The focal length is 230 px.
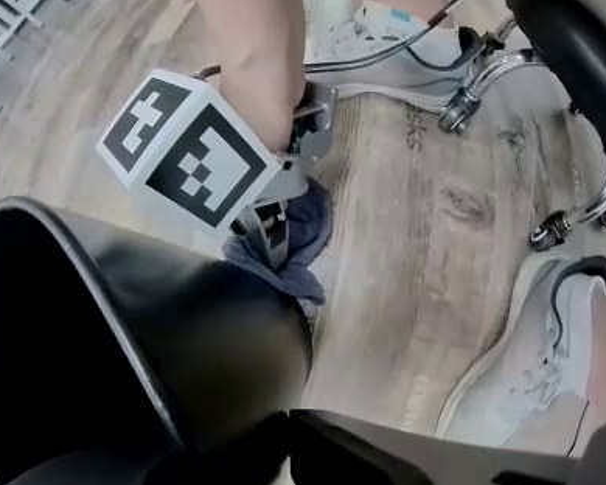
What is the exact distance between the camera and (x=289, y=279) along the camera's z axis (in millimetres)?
268

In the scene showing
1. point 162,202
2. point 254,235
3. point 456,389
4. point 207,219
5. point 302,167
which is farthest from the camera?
point 456,389

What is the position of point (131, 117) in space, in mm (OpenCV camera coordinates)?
(-89, -72, 105)

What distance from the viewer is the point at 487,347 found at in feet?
0.82

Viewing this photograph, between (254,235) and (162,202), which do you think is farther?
(254,235)

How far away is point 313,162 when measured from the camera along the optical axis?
207mm

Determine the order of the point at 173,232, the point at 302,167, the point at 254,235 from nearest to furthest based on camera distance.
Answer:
1. the point at 302,167
2. the point at 254,235
3. the point at 173,232

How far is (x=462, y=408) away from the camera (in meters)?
0.21

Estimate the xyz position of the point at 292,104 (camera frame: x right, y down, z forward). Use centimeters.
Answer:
(-0.6, -9.9, 16.3)

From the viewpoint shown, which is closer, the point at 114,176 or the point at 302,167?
the point at 302,167

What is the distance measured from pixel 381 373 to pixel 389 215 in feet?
0.65

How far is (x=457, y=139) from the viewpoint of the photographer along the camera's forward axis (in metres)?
0.31

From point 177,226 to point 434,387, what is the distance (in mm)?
418

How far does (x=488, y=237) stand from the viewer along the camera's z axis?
0.28 m

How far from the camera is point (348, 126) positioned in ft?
1.08

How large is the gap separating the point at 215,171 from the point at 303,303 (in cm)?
20.2

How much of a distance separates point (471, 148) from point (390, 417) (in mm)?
389

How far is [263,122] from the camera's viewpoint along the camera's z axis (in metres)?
0.15

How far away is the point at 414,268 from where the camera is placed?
281mm

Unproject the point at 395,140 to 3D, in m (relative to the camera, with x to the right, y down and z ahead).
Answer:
(0.128, -0.144, 0.320)

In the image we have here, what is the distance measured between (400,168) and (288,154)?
0.21 meters

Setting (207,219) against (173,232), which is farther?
(173,232)

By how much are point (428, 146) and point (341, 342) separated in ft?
0.96
